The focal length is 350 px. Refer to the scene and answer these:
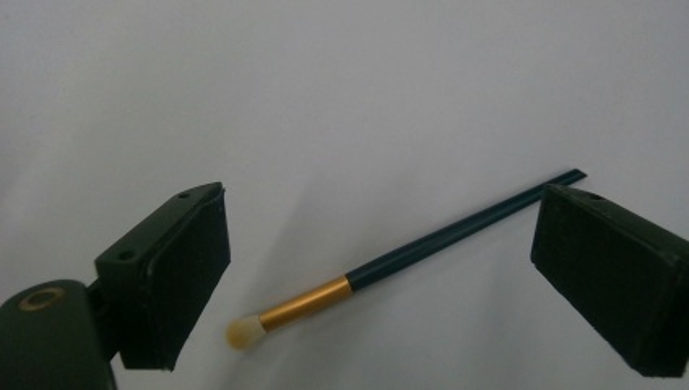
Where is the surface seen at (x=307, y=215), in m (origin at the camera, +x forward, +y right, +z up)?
(0.142, -0.015, -0.008)

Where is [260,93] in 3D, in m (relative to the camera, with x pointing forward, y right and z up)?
(0.152, -0.036, 0.044)

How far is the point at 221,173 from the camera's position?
0.14 meters

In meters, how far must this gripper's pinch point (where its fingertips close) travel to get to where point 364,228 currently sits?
0.03

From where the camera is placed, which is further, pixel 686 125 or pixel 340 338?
pixel 686 125

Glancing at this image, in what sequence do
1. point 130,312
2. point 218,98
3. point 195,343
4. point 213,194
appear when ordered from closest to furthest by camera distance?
point 130,312, point 213,194, point 195,343, point 218,98

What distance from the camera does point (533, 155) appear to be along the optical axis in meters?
0.15

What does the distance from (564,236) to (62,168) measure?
18.0 cm

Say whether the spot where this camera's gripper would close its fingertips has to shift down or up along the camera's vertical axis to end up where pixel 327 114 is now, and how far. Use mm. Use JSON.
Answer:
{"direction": "up", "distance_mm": 36}

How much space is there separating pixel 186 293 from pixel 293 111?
0.10 m

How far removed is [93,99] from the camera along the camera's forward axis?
0.15m

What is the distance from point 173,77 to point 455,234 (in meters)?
0.14

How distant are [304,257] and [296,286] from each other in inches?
0.45

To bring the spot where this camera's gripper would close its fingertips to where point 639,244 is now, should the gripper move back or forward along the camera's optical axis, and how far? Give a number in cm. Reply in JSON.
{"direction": "back", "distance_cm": 4.4}

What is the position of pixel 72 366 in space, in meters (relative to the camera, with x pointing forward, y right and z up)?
(0.045, -0.035, -0.022)

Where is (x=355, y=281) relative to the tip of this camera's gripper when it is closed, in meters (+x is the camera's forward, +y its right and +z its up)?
(0.019, -0.006, -0.030)

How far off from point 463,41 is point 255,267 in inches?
5.29

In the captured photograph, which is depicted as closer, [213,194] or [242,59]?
[213,194]

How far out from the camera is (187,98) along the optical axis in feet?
0.49

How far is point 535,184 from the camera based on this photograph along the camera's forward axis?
148 mm

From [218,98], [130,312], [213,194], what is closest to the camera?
[130,312]

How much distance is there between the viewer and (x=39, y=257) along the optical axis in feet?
0.44

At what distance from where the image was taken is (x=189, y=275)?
0.244 feet

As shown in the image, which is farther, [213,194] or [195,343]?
[195,343]

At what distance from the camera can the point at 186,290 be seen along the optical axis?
7.3 centimetres

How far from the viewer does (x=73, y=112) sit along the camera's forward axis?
0.482 feet

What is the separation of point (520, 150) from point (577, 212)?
73 millimetres
